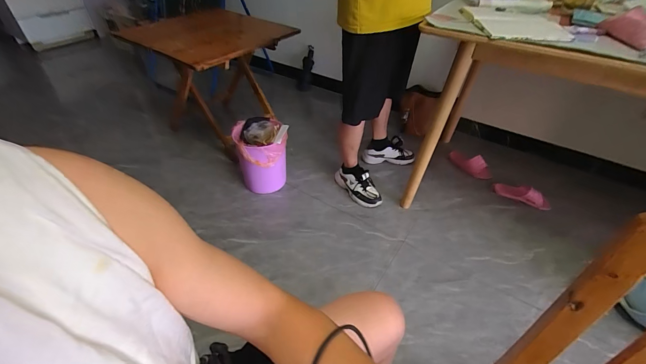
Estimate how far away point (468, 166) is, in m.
1.509
